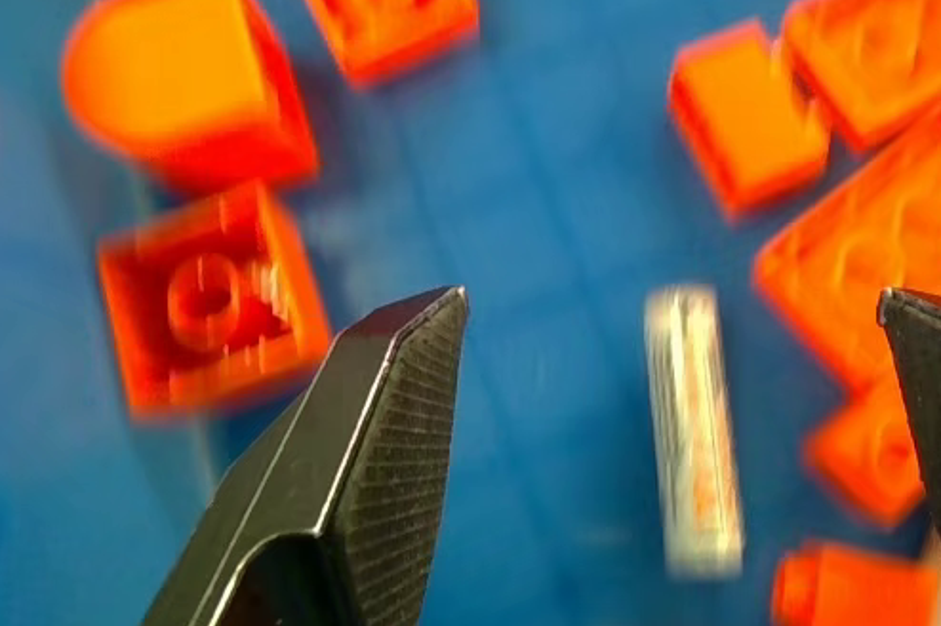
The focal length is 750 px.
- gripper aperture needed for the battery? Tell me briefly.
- The real width of the battery is roughly 0.6 in.
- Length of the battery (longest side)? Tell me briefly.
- The longest side of the battery is approximately 2.2 in.
